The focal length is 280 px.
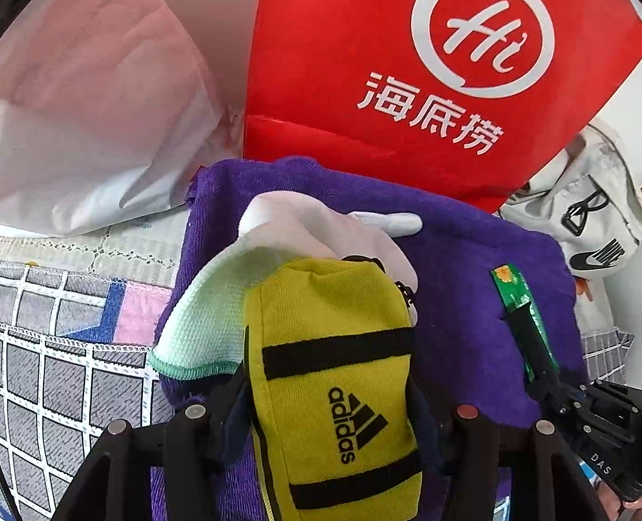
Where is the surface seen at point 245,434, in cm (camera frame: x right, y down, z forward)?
(-2.6, 5.7, 7.8)

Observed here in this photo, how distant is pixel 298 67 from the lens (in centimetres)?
12.8

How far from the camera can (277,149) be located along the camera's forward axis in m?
0.183

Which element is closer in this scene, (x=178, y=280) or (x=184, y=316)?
(x=184, y=316)

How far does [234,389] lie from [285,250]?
50mm

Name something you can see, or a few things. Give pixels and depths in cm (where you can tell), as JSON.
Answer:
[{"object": "red paper bag", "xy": [380, 82], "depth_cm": 13.2}, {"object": "white plastic bag", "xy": [82, 105]}, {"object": "white glove", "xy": [288, 228], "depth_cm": 9.7}, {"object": "grey checked cloth", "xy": [36, 379]}]

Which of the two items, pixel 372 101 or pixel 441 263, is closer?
pixel 372 101

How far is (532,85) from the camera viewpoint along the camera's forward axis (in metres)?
0.107

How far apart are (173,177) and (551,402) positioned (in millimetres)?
322

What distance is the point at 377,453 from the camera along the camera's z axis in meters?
0.076

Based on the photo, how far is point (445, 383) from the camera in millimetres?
161

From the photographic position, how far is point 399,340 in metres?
0.095

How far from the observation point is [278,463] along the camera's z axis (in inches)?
2.88

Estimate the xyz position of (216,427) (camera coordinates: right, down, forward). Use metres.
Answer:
(-0.031, 0.047, 0.066)

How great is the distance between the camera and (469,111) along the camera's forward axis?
137mm

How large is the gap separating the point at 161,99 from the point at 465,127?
0.177 m

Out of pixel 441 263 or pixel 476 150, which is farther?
pixel 441 263

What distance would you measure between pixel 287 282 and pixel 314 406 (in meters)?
0.042
